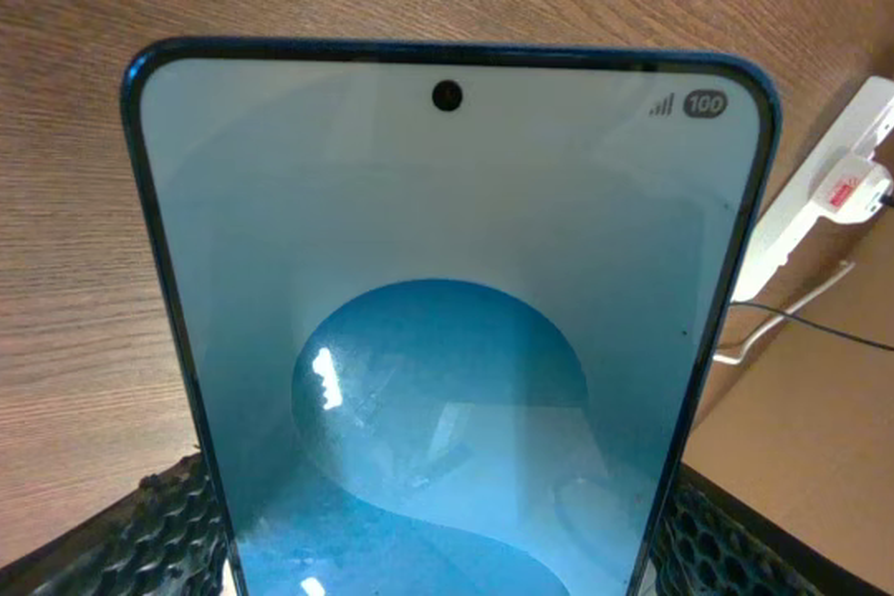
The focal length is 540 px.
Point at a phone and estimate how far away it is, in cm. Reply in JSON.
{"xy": [451, 216], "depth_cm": 6.0}
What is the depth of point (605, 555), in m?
0.09
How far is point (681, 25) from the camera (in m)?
0.25
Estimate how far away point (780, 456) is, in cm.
78.5
